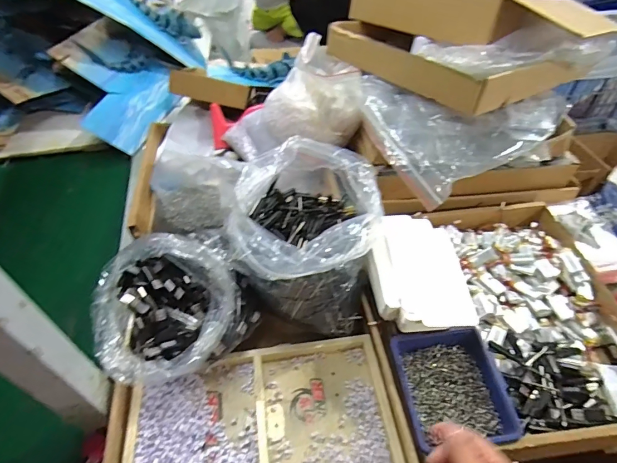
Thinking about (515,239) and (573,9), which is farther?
(573,9)

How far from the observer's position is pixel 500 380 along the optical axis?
481 millimetres

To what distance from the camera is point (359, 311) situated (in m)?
0.57

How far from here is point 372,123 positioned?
66.2 centimetres

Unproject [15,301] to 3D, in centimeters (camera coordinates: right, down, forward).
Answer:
(-25.5, 6.1, 33.8)

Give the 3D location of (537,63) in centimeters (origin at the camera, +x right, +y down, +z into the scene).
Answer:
(35.3, -26.0, 60.1)

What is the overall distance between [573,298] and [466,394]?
247 millimetres

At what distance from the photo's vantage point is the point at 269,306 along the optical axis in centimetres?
56.2

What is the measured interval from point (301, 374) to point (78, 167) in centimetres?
70.9

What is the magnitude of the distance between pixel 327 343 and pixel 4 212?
0.73m

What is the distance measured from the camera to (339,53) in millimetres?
756

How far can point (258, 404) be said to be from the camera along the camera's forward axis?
502mm

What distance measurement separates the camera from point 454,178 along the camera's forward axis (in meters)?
0.60

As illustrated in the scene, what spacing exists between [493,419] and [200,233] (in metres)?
0.48

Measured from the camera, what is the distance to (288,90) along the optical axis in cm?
73.3

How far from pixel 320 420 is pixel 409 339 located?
157 mm

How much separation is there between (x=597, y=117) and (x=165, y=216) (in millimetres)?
1696

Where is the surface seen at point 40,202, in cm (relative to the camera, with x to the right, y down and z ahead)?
(-57.3, -6.3, 83.2)

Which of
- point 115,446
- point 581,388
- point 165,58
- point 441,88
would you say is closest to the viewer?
point 115,446

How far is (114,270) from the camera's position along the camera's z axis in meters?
0.53

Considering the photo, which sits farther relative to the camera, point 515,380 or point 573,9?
point 573,9

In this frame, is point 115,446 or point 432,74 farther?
point 432,74

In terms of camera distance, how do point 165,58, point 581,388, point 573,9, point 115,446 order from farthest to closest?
point 165,58 > point 573,9 > point 581,388 > point 115,446
